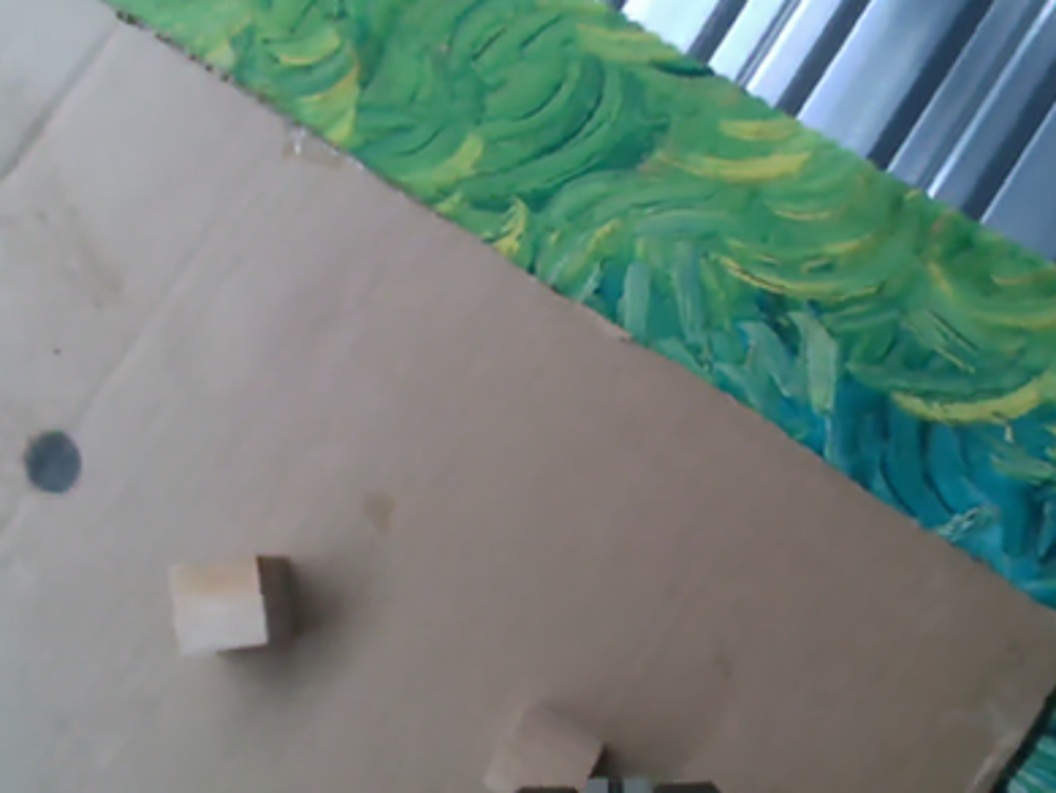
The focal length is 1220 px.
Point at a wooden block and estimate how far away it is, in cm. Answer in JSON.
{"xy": [229, 596], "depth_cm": 41.9}
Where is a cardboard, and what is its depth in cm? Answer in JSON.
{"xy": [337, 397], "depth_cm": 45.5}
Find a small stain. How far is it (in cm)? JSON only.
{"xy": [52, 457], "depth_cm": 45.6}
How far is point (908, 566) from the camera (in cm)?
44.5
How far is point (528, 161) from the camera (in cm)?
46.8
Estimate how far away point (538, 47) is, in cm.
47.1
